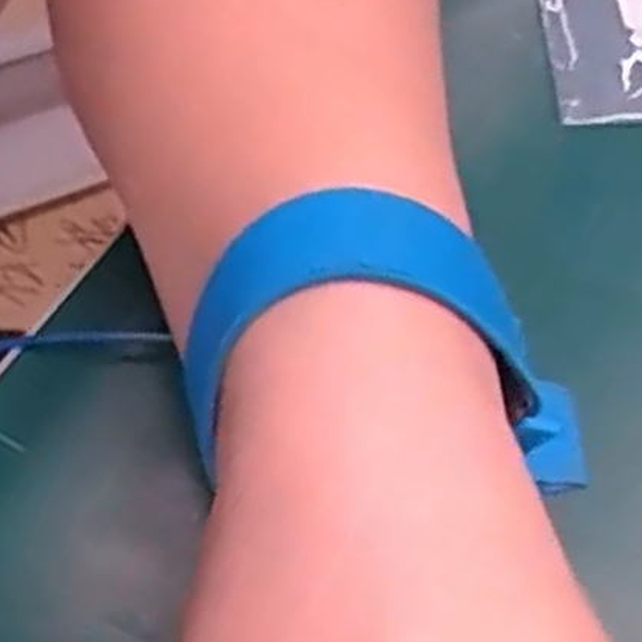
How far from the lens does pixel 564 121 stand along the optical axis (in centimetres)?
29.2

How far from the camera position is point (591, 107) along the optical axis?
11.47 inches

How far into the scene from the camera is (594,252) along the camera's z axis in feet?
0.903

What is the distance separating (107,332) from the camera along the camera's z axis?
0.818ft

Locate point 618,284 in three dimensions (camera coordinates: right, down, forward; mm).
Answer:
(70, -8, 273)

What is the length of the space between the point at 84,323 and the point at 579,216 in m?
0.116

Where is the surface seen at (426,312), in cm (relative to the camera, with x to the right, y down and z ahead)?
(1.5, -0.1, 16.3)

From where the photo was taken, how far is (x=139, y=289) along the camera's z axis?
0.810ft

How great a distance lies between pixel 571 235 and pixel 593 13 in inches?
2.87

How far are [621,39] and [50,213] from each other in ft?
1.621

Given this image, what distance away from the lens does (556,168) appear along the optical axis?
0.286 m

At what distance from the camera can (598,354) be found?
267 millimetres

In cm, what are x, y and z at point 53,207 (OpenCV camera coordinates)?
(-16.2, -6.9, 73.4)

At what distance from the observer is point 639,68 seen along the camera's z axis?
295 millimetres

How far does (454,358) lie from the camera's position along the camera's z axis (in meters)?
0.164
